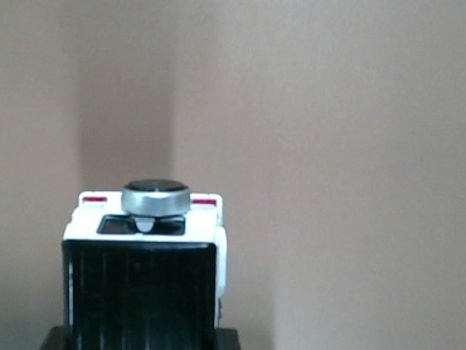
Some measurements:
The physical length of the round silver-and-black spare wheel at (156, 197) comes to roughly 2.3cm.
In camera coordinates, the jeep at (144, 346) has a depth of 15.2cm.
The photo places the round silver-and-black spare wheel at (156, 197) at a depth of 16.2cm.
